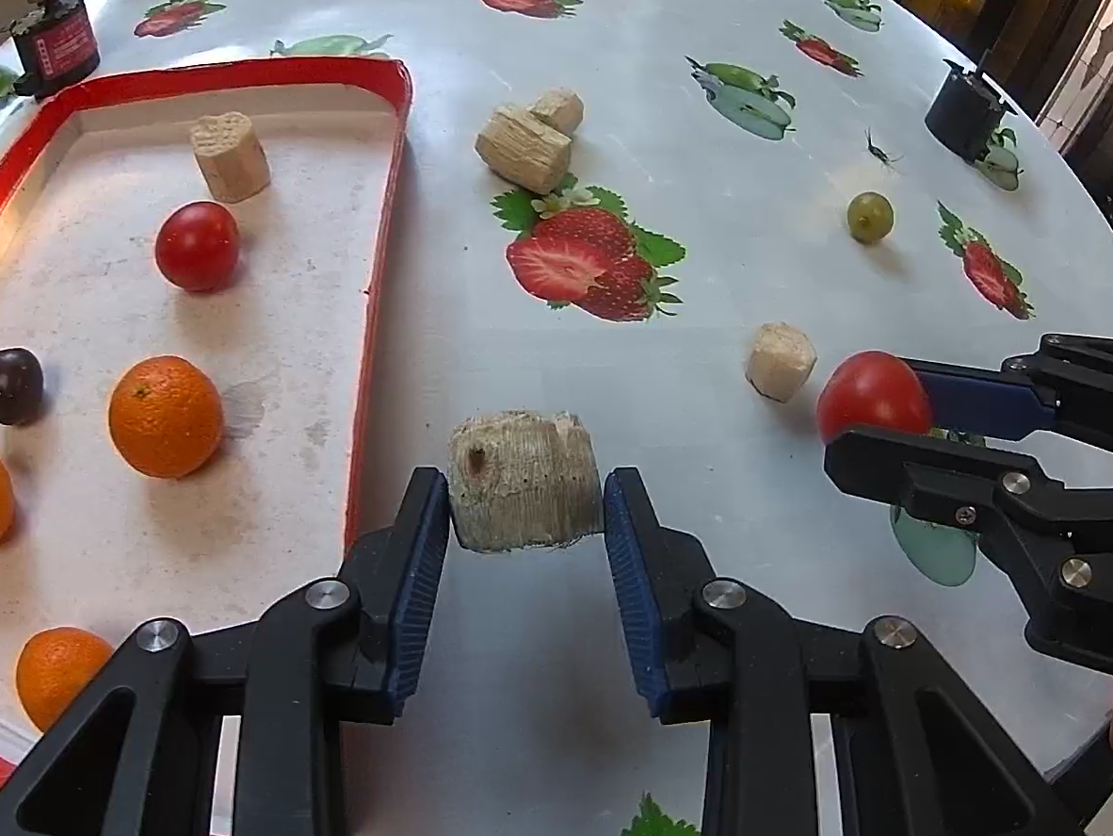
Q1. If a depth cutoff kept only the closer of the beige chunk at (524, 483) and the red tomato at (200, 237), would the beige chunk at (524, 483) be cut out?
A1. no

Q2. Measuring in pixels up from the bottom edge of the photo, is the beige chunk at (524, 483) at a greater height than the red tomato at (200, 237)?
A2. no

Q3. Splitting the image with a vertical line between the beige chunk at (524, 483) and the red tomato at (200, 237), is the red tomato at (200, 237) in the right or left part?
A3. left

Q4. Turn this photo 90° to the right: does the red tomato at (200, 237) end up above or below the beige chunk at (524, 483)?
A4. above

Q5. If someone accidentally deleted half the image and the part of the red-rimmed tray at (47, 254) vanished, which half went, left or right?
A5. left

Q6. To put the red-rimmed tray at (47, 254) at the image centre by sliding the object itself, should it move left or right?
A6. right

